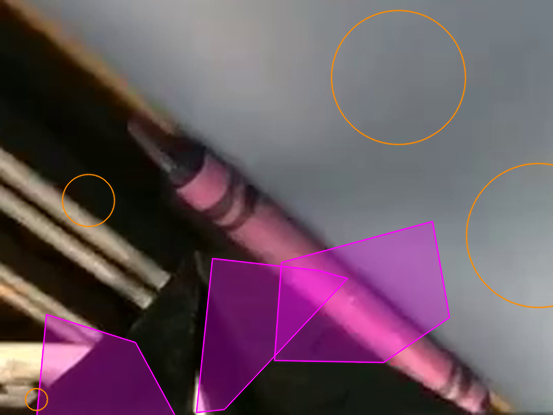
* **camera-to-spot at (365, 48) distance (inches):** 3.1
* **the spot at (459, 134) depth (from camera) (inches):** 3.4
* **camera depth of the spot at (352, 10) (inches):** 2.9
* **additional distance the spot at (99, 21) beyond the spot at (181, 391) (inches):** 1.0
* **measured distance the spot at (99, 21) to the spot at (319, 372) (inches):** 2.1
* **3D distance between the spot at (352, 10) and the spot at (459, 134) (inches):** 0.8
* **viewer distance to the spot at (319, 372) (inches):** 2.7
